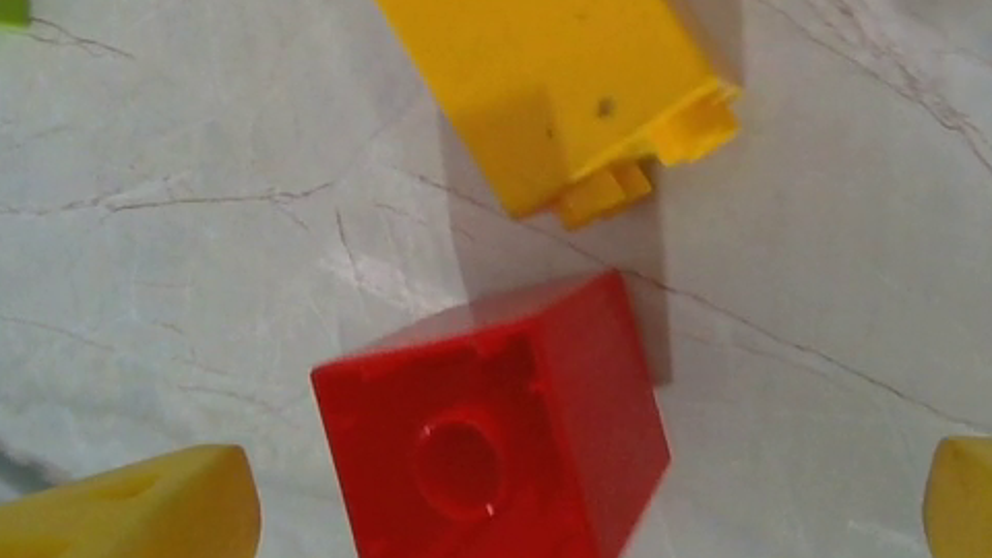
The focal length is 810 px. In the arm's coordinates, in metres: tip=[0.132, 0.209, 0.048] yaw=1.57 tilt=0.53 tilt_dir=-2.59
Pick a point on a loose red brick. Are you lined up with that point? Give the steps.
Loose red brick: pixel (492, 435)
Where the gripper would land: (591, 479)
Offset right in the image ≈ -0.012 m
Offset up in the image ≈ 0.004 m
Image right, in the arm's axes = (cos(yaw), sin(yaw)) = (cos(1.57), sin(1.57)) = (0.001, 1.000)
Image up, in the arm's axes = (-sin(yaw), cos(yaw)) = (-1.000, 0.001)
Move = offset right · image right + offset up · image up = -0.012 · (0.001, 1.000) + 0.004 · (-1.000, 0.001) = (-0.004, -0.012) m
New position = tip + move = (0.132, 0.209) + (-0.004, -0.012) = (0.128, 0.197) m
Distance to move = √((-0.004)² + (-0.012)²) = 0.013 m
Lined up (within 0.02 m)? 0.013 < 0.02, so yes
